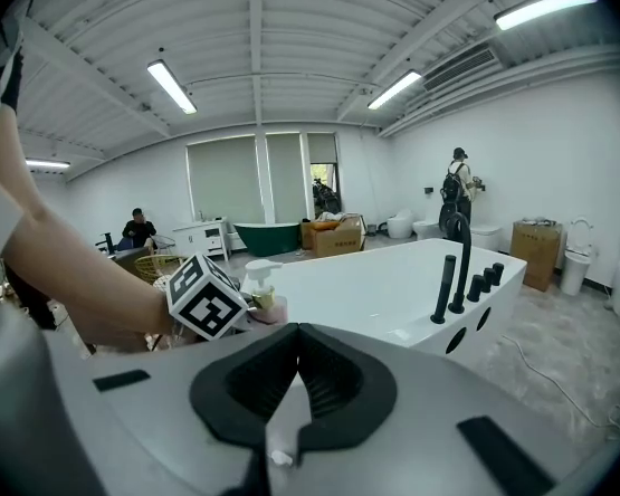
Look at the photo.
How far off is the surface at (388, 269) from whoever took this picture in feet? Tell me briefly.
2.9 feet or so.
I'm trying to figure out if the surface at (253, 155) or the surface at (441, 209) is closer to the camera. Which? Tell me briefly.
Looks like the surface at (441, 209).
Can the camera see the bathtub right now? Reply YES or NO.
YES
